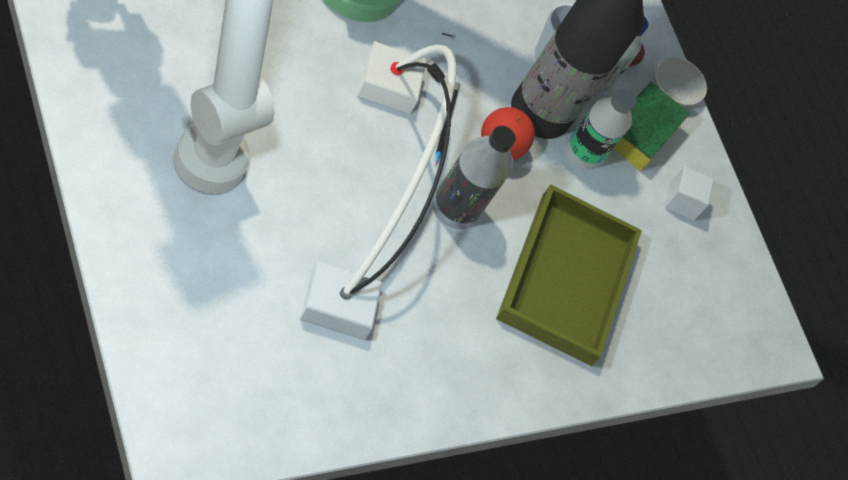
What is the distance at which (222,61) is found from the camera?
1912 millimetres

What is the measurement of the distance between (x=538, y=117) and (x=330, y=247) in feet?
1.16

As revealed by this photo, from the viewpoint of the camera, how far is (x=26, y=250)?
2663 mm

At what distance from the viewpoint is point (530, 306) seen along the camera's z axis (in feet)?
7.03

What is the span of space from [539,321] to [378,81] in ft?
1.22

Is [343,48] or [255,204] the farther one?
[343,48]

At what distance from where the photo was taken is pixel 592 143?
2.24 metres

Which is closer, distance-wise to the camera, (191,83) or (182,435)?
(182,435)

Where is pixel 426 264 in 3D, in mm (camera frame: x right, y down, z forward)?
(3, 31, 2126)

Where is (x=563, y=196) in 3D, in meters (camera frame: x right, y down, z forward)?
(0.181, -0.057, 2.216)

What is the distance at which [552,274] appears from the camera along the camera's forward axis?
7.145ft

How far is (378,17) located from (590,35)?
0.32 metres

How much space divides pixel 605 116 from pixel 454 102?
0.20m

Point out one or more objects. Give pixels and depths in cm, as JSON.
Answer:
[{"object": "cube", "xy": [689, 193], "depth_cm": 226.3}, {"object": "bowl", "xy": [680, 80], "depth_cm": 241.2}]

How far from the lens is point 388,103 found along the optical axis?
2218mm

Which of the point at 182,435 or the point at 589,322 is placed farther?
the point at 589,322

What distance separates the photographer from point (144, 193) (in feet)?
6.71

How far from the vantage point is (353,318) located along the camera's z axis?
2015 millimetres
